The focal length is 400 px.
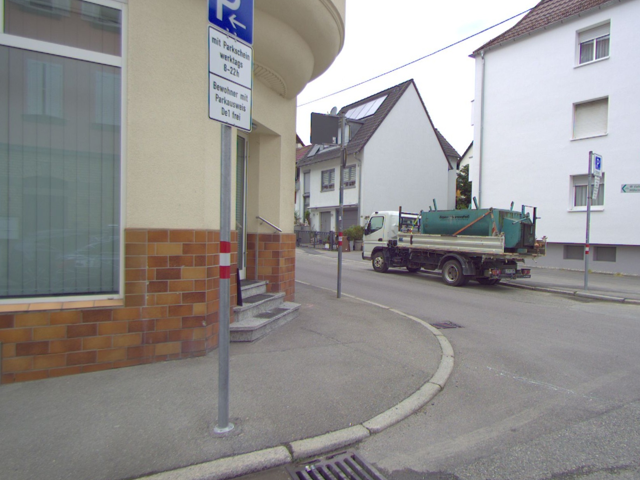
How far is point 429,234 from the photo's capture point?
12.2m

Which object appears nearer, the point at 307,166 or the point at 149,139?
the point at 149,139

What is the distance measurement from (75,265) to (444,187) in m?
28.5

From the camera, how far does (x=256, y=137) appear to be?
6192mm

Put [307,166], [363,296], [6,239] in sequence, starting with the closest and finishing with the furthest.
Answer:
[6,239], [363,296], [307,166]

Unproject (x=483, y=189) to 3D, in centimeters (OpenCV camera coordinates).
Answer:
(780, -231, 1859)

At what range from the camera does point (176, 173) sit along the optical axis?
13.9ft

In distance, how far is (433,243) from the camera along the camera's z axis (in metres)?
12.0

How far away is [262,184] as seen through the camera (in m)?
6.23

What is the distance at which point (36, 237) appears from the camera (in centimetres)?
407

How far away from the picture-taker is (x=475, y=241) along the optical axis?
35.3ft

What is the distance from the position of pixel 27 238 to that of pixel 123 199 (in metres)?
1.02

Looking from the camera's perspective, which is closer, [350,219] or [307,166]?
[350,219]

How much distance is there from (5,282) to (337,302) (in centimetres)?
470

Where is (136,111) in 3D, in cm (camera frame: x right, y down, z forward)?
(-179, -121, 406)

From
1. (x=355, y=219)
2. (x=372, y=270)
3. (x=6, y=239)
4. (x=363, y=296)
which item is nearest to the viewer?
(x=6, y=239)

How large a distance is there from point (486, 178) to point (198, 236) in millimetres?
17118

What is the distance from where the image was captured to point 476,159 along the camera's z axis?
62.0 ft

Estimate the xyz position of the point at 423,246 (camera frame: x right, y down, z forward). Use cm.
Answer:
(337, 19, 1281)

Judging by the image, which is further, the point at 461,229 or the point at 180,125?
the point at 461,229

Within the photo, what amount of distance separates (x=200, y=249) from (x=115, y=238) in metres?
0.78

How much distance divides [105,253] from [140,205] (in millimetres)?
619

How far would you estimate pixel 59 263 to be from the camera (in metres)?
4.14
